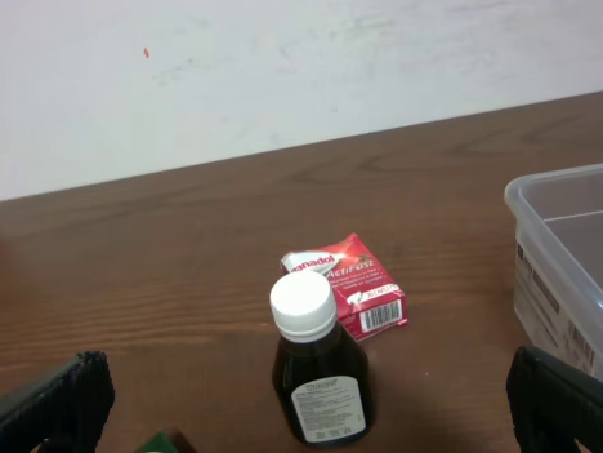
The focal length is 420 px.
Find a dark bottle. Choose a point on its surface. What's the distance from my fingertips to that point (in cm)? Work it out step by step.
Where the fingertips would meet: at (294, 370), depth ~ 9.5 cm
Dark bottle: at (320, 367), depth ~ 20.6 cm
Ahead = object depth - fingertip depth = 20.6 - 9.5 = 11.1 cm
Right of the fingertips ~ 1.1 cm
Down from the fingertips ~ 3.8 cm
Total distance = sqrt(ahead**2 + right**2 + down**2) = sqrt(11.1**2 + 1.1**2 + 3.8**2) = 11.8 cm
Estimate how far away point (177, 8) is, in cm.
51.3
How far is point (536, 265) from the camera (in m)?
0.226
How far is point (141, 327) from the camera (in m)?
0.362
